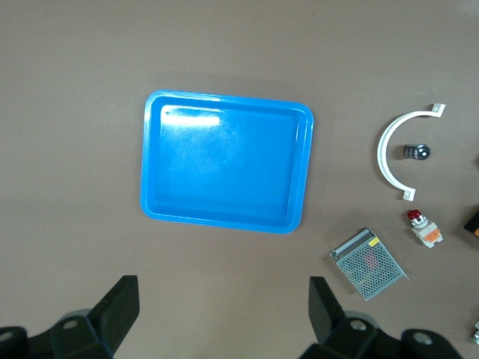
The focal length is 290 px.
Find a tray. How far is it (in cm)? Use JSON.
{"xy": [225, 164], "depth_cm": 61.2}
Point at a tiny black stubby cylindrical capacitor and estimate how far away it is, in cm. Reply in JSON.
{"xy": [413, 151], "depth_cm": 55.3}
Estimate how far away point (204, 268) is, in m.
0.652
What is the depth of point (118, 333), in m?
0.128
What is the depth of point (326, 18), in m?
0.560
